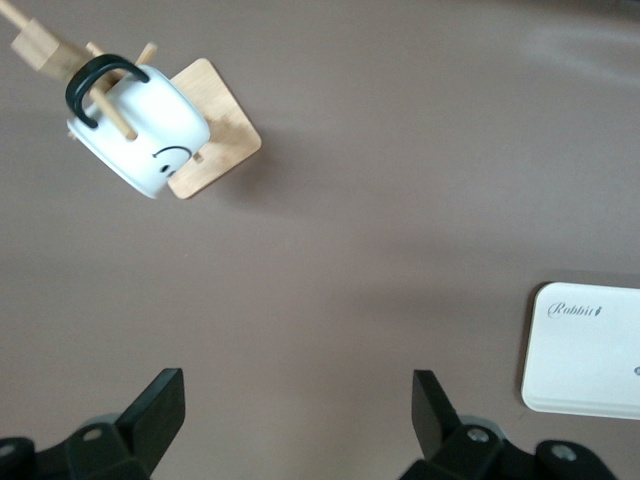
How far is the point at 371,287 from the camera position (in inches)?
24.97

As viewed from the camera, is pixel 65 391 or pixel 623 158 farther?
pixel 65 391

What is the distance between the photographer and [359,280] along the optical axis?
63.3cm

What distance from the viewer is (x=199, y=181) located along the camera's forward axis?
23.89 inches

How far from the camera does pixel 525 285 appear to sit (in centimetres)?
63.3

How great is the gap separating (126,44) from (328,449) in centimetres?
73.7

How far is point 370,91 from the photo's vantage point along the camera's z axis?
0.601m

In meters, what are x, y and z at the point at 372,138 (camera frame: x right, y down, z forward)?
(0.077, -0.166, 0.609)

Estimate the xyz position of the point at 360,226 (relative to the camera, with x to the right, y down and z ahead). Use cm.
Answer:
(6.0, -2.8, 62.4)

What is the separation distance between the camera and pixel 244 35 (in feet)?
1.943

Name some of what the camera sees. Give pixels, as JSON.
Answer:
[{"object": "cup", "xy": [141, 129]}]

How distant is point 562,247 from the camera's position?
626 mm

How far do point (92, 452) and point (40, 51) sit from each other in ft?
0.965

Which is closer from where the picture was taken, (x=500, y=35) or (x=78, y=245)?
(x=500, y=35)

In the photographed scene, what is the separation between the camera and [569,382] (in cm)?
64.6

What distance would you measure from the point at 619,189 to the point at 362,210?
1.357ft

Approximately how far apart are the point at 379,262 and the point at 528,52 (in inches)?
15.67
